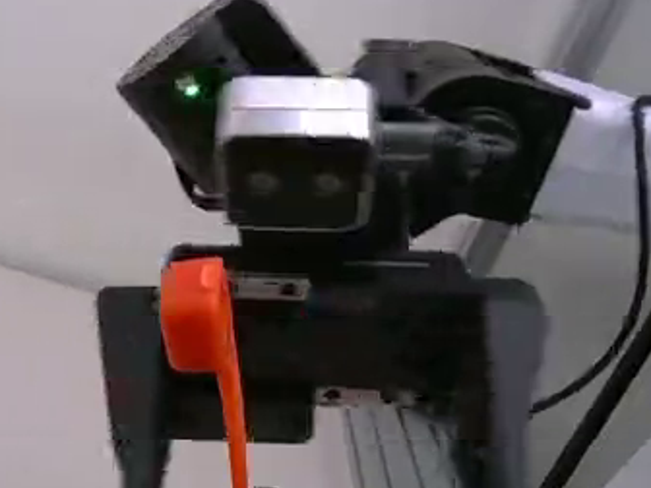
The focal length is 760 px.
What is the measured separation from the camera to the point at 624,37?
888 millimetres

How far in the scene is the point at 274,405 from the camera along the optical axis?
0.259 m

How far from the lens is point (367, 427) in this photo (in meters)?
0.877

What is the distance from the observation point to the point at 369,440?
856 mm

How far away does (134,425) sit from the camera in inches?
7.87

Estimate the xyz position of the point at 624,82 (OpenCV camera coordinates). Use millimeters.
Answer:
(339, -185, 909)

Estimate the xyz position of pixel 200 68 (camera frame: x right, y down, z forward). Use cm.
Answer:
(-4.8, -6.7, 28.7)

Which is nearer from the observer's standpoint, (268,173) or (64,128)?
(268,173)

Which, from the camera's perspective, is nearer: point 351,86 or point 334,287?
point 351,86

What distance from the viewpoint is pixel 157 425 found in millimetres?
206

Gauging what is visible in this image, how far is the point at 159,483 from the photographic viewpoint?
0.207 m

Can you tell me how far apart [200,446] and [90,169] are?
37.1 centimetres

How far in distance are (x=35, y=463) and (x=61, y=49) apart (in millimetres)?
471

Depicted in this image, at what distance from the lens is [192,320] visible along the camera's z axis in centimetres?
8.4

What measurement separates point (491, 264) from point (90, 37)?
0.551 metres

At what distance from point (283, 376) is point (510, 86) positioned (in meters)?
0.143

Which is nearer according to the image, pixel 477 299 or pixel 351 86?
pixel 351 86

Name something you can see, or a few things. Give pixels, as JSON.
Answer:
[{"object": "tie", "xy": [227, 392]}]
